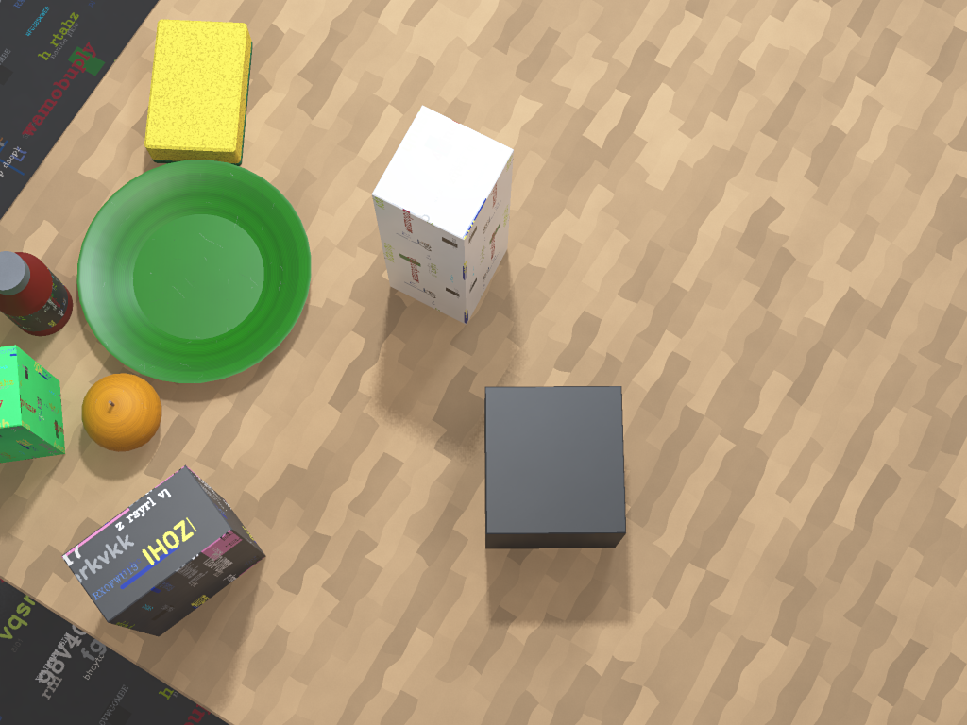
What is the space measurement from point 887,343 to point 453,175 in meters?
0.408

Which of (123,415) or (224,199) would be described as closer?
(123,415)

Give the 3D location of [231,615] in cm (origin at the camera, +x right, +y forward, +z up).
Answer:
(-19.1, 112.3, -19.3)

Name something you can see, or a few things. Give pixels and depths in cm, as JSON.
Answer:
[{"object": "bottle", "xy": [32, 295], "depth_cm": 110.4}, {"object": "sponge", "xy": [198, 92], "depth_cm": 118.8}]

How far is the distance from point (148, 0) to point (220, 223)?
118.0 centimetres

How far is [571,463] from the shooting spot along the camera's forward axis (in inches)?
41.69

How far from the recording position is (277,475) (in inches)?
45.24

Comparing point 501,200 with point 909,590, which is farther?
point 909,590

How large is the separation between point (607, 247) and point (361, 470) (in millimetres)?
268

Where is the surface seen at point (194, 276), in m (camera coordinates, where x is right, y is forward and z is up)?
(-0.232, 1.183, 0.069)

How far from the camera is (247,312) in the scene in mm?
1176

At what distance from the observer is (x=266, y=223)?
1.186 m

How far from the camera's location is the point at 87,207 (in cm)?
120.1

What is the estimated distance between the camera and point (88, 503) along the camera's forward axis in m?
1.143

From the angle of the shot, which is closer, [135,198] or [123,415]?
[123,415]

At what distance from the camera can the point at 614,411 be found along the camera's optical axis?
1.068 metres

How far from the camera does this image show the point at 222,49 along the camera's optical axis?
1.197 meters

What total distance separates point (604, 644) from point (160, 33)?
603mm
